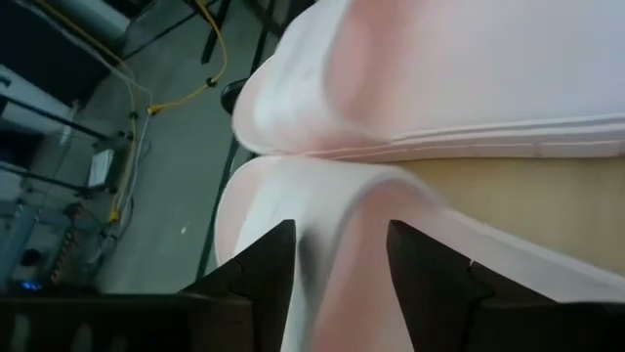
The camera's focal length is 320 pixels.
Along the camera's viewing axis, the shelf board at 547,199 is 12.1 cm out.
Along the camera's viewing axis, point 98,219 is 248.4 cm out.
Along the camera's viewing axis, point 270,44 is 197.3 cm out.
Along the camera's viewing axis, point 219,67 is 223.9 cm out.
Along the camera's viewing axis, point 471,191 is 13.8 cm out.
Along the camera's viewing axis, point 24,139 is 353.0 cm out.
